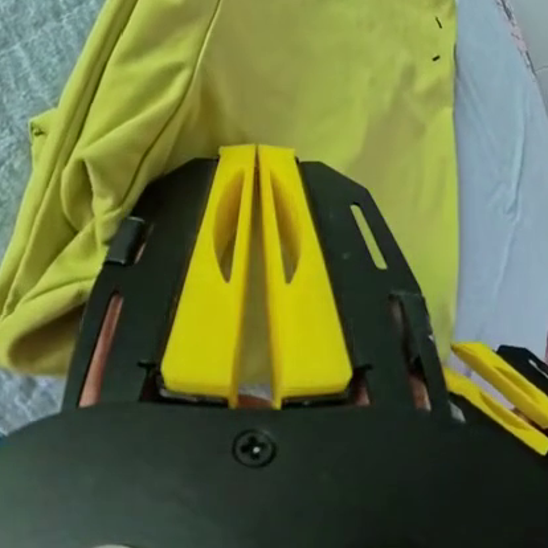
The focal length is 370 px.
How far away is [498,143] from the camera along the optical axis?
519mm

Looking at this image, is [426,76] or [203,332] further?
[426,76]

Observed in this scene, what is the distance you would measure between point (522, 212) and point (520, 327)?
0.198 m

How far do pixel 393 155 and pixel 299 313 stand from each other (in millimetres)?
256

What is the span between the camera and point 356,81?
0.263 meters

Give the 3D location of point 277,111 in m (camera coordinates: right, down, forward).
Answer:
(0.003, -0.096, 0.210)

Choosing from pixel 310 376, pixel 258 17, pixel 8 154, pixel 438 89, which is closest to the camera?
pixel 310 376

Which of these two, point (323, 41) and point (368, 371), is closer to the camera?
point (368, 371)

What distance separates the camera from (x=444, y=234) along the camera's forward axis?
1.147 feet

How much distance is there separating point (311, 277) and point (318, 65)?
212 mm

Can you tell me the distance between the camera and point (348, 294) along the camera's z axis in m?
0.083

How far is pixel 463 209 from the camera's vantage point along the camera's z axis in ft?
1.337

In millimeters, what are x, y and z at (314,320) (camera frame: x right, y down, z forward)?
(8, 10, 79)

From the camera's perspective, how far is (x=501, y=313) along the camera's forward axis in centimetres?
48.3

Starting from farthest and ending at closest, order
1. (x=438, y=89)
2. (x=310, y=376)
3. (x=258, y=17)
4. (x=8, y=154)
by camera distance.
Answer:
(x=438, y=89)
(x=258, y=17)
(x=8, y=154)
(x=310, y=376)

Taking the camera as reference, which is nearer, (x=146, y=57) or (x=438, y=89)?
(x=146, y=57)

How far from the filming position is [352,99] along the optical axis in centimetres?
25.9

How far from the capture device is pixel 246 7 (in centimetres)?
19.1

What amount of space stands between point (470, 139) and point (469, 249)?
0.502ft

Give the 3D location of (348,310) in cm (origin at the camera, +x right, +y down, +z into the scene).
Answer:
(1.6, 0.8, 8.0)

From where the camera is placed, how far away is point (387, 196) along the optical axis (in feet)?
0.932

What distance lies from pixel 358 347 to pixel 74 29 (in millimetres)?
188

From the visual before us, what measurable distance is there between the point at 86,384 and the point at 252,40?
0.207 meters
